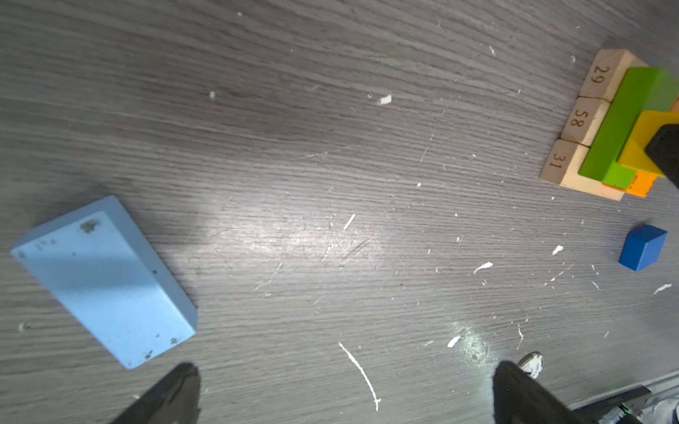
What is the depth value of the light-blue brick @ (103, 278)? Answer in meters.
0.109 meters.
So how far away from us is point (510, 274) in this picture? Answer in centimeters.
22.4 centimeters.
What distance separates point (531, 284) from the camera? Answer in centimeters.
24.0 centimeters.
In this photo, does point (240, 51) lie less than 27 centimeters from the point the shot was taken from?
Yep.
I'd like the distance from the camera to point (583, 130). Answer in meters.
0.179 meters.
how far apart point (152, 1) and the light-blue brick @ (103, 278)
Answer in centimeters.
8.9 centimeters.
